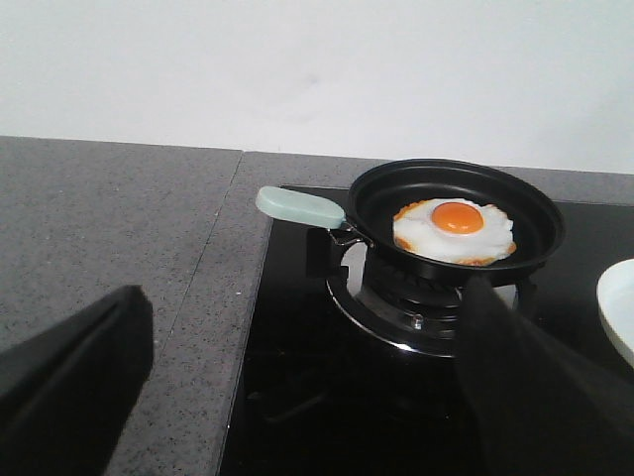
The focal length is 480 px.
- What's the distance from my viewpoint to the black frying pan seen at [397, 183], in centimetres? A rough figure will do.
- 45 centimetres
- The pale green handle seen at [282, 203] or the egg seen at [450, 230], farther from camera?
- the egg
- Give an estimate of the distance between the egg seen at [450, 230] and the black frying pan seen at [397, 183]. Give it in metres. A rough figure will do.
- 0.09 metres
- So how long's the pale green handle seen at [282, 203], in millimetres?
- 64 millimetres
